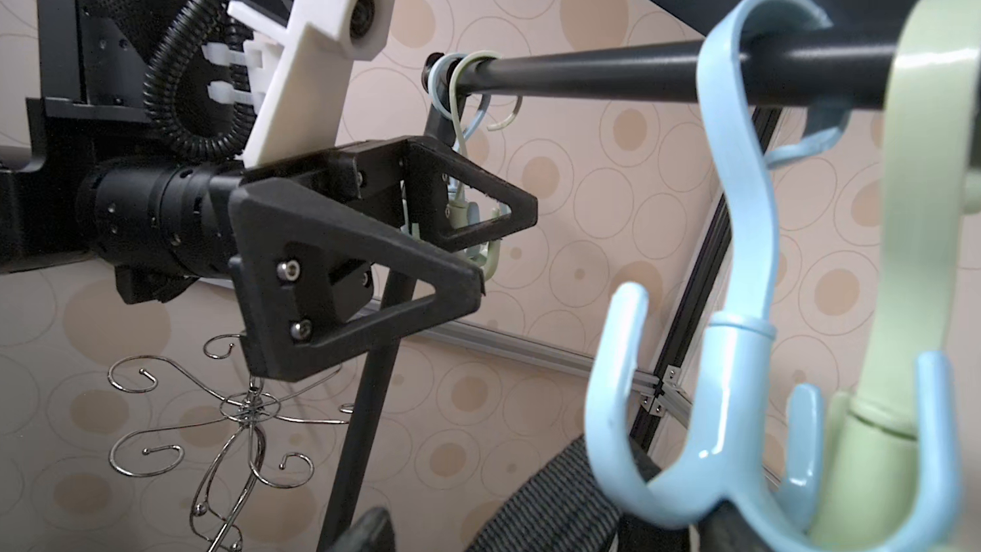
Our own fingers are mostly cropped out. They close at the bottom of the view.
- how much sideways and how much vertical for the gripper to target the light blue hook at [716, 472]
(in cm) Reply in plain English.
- 3.3 centimeters to the right and 1.6 centimeters up to line up with the light blue hook at [716, 472].
